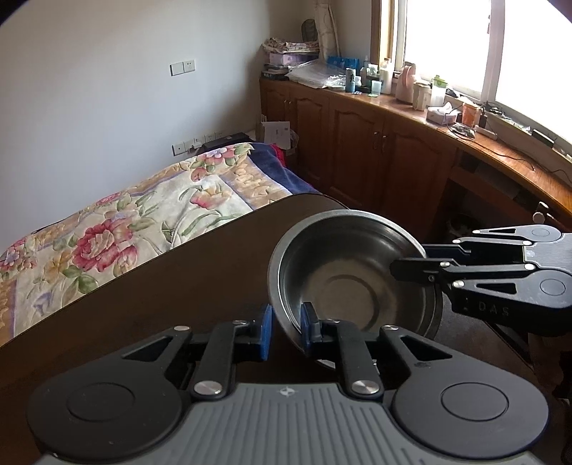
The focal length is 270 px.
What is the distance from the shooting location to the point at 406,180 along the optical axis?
3.704ft

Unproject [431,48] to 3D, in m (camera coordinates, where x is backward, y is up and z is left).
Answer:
(-1.054, 1.155, -0.809)

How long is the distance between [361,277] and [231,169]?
968 mm

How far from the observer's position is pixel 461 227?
3.657ft

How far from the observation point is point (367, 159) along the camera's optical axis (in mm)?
1275

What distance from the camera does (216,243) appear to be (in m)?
0.271

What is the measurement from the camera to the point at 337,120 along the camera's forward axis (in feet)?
4.307

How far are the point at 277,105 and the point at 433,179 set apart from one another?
1.174m

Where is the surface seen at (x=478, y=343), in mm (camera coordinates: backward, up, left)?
(-188, -84, -168)

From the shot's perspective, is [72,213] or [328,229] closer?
[328,229]

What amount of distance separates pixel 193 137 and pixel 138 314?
1781 millimetres

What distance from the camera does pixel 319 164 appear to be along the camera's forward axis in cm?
159.5

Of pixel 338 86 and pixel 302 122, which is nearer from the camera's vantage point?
pixel 338 86

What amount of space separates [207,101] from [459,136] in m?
1.539

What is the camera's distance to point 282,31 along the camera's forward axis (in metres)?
1.477

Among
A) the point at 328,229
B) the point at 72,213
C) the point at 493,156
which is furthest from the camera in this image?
the point at 72,213

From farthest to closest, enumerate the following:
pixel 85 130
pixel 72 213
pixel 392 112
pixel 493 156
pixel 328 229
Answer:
pixel 72 213
pixel 85 130
pixel 392 112
pixel 493 156
pixel 328 229

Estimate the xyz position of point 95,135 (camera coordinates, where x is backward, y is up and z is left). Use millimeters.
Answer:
(-1240, 717, 1225)

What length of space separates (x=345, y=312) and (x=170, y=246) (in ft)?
2.308

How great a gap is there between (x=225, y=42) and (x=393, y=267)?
6.171 feet

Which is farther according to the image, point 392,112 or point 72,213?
point 72,213

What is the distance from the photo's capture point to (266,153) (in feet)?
3.717

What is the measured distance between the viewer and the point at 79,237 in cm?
77.9
